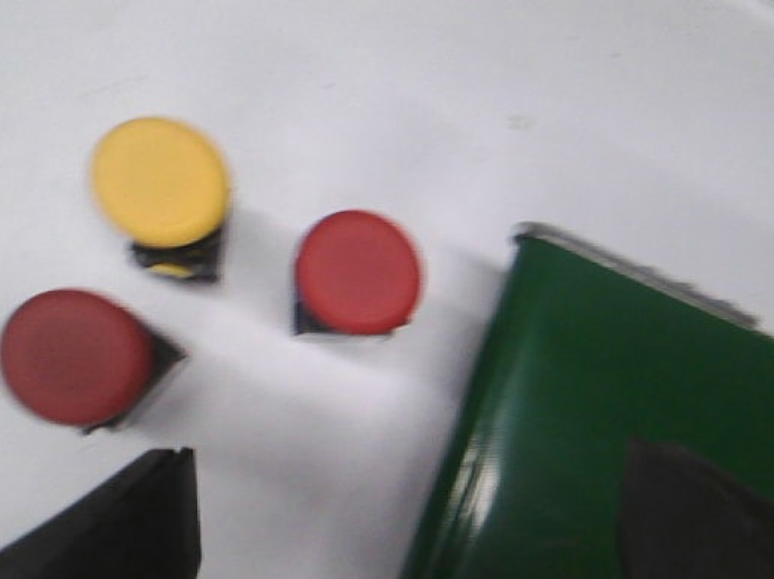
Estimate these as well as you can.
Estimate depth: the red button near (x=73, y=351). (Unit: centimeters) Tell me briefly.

The red button near (x=73, y=351) sits about 20.0 cm away.

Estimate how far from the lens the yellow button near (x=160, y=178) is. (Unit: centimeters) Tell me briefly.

Roughly 21.0 cm from the viewpoint.

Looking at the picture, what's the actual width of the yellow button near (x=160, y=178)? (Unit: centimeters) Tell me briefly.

3.7 cm

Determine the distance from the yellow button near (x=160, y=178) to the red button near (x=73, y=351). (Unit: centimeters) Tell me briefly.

Around 5.4 cm.

